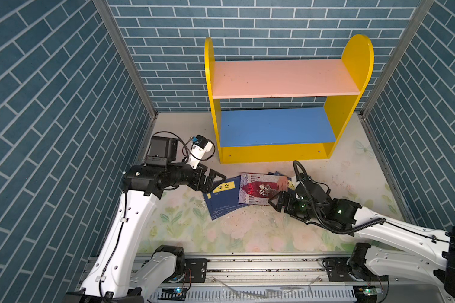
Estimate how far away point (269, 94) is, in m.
0.73
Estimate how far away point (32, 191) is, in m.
0.57
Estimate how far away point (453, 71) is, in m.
0.73
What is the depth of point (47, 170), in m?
0.62
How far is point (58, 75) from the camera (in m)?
0.66
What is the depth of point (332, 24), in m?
0.91
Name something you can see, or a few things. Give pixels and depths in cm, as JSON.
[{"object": "aluminium base rail", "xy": [226, 274], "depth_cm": 74.5}, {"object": "white slotted cable duct", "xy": [209, 291], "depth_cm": 71.6}, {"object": "yellow pink blue bookshelf", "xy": [247, 135], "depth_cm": 93.9}]
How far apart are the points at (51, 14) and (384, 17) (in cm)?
115.0
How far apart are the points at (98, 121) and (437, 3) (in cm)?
131.6
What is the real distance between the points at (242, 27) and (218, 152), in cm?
53.2
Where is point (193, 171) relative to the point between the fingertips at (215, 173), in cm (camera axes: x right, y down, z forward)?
-4.6, -2.1, -9.1
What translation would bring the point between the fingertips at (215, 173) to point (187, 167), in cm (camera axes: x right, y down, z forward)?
-6.1, -3.3, -9.8
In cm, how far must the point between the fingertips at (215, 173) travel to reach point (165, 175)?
21.8
